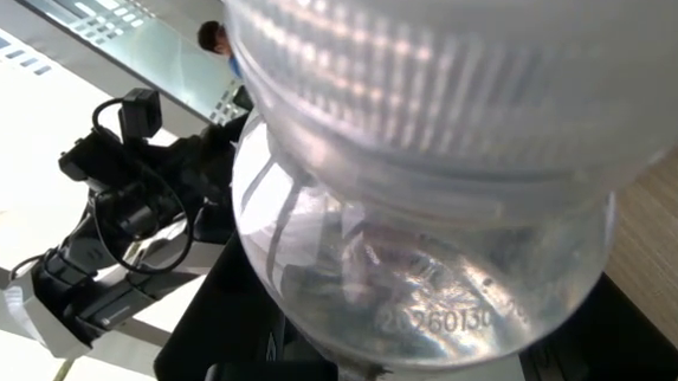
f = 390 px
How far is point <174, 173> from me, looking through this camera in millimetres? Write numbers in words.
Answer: four hundred twenty-one millimetres
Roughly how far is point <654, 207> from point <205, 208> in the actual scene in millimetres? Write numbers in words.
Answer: four hundred thirty-one millimetres
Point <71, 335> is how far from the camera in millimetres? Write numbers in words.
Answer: five hundred fifteen millimetres
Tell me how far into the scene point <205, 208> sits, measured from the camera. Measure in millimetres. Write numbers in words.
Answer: four hundred thirty-five millimetres
